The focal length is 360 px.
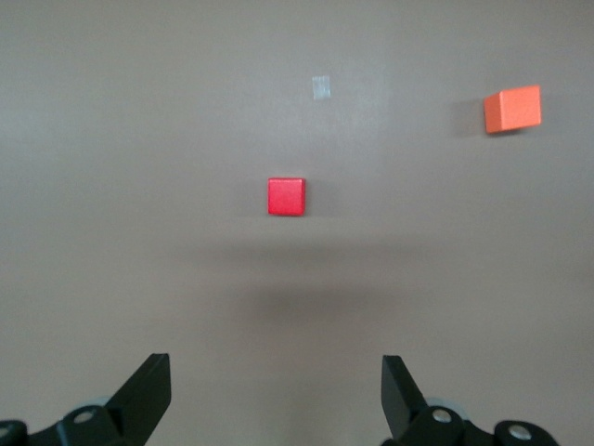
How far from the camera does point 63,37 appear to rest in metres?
0.526

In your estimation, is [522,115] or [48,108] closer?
[522,115]

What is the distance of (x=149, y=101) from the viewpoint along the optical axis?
1.749 ft

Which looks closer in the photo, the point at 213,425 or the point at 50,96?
the point at 50,96

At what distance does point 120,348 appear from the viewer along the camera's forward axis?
0.601 m

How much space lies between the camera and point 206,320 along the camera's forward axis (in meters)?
0.583

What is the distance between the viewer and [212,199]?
552 millimetres

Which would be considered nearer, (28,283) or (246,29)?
(246,29)

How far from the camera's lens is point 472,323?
0.558 m

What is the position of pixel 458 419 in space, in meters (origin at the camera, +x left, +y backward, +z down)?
(-0.046, -0.103, 0.056)

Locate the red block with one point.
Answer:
[286, 197]

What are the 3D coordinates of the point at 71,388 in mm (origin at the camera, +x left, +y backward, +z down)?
(398, -619, 281)

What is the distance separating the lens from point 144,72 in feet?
1.728

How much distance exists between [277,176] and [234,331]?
259mm

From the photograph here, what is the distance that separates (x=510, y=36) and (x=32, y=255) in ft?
2.614

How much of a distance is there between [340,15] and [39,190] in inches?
20.86

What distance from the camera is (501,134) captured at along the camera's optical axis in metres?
0.511

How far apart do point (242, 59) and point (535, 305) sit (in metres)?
0.574

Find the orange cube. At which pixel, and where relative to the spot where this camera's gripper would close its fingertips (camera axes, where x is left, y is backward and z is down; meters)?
(512, 111), offset (-0.287, -0.299, -0.213)
